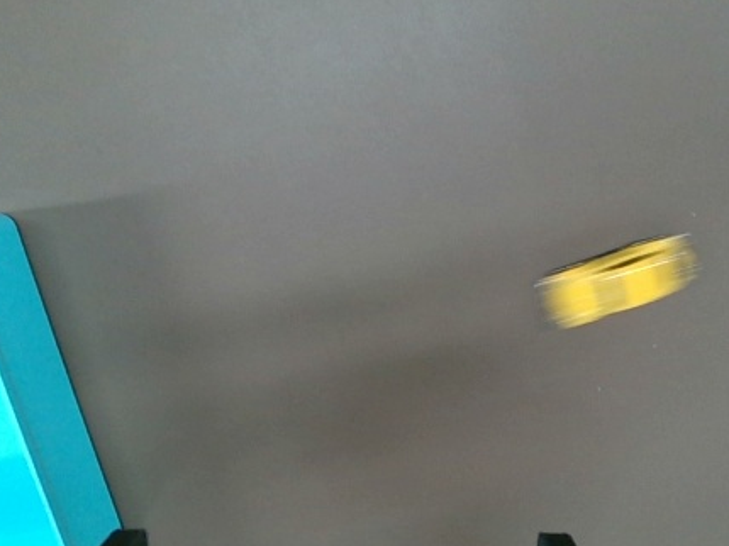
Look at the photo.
measured depth of the point at (178, 134) - 0.50 m
range the point at (119, 363) to the point at (182, 368) - 0.05 m
the point at (523, 434) distance to camera - 0.55 m
the point at (182, 368) camera depth - 0.54 m
